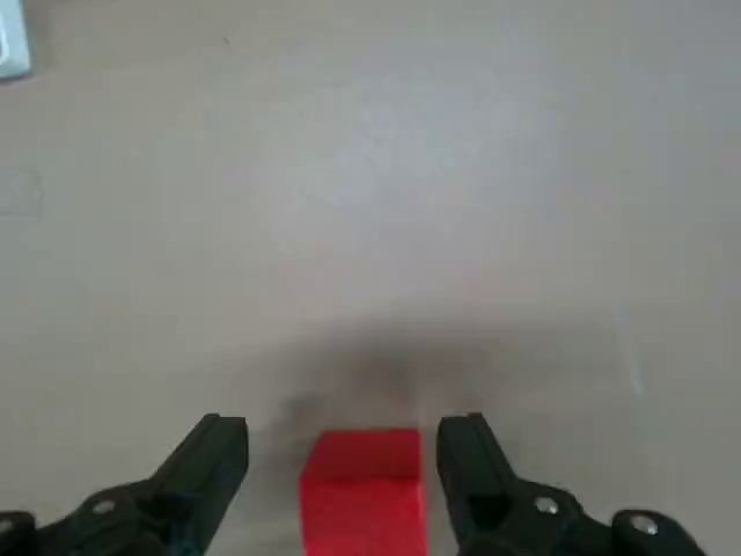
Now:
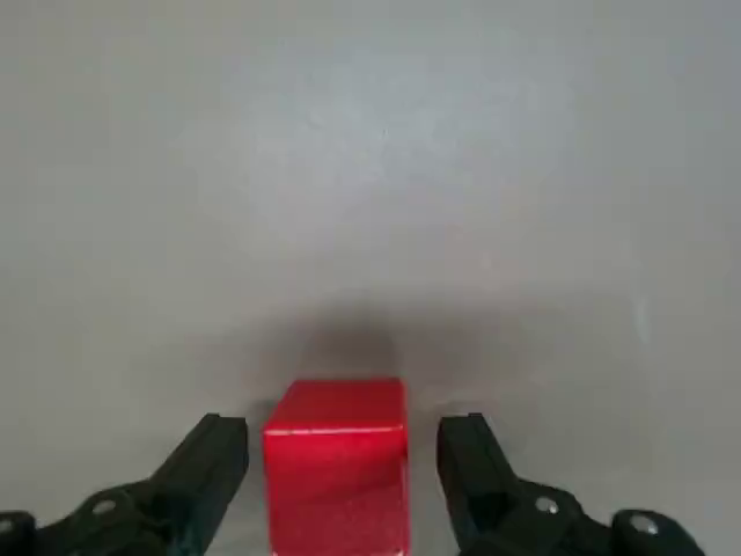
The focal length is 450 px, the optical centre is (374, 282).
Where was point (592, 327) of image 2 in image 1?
[587, 379]
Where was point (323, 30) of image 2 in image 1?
[340, 129]
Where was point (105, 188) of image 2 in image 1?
[157, 267]
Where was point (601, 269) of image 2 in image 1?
[593, 328]
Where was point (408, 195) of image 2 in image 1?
[418, 267]
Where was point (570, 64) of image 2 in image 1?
[556, 150]
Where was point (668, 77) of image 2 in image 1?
[644, 158]
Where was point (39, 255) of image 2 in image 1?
[101, 326]
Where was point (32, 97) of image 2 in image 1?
[97, 194]
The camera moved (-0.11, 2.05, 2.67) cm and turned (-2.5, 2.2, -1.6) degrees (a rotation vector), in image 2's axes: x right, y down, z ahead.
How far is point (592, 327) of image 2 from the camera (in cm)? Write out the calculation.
Same point in image 1: (587, 379)
Lens distortion: small
Corrected for the turn = (587, 379) rotated by (2.5, -2.2, 1.6) degrees = (562, 363)
Disparity in y = 363 − 327 = 36 px
Pixels from centre = 363 − 282 = 81 px
Depth = (focal length × move down − pixels from centre × move ahead) / disparity = (450 × 2.05 − 81 × 2.67) / 36 = (922.5 − 216.27) / 36 = 706.23 / 36 = 19.6 cm
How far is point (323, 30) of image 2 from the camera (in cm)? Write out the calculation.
Same point in image 1: (340, 129)
Lens distortion: small
Corrected for the turn = (340, 129) rotated by (2.5, -2.2, 1.6) degrees = (327, 105)
Disparity in y = 105 − 30 = 75 px
Pixels from centre = 105 − 282 = -177 px
Depth = (focal length × move down − pixels from centre × move ahead) / disparity = (450 × 2.05 − (-177) × 2.67) / 75 = (922.5 − (-472.59)) / 75 = 1395.09 / 75 = 18.6 cm
